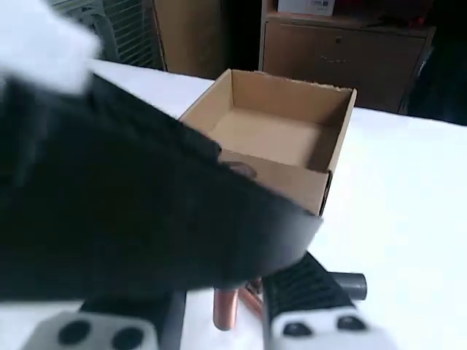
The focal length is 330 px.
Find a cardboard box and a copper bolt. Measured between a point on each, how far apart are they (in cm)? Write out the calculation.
Cardboard box: pixel (281, 127), depth ≈ 39.4 cm
Copper bolt: pixel (226, 299), depth ≈ 14.1 cm
Offset in the image plane ≈ 12.4 cm
Depth offset = 39.4 - 14.1 = 25.3 cm
Distance = √(offset in the image plane² + depth offset²) = √(12.4² + 25.3²) = 28.2 cm
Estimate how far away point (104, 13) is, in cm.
93.4
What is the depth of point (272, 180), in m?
0.28
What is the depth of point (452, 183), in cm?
32.4
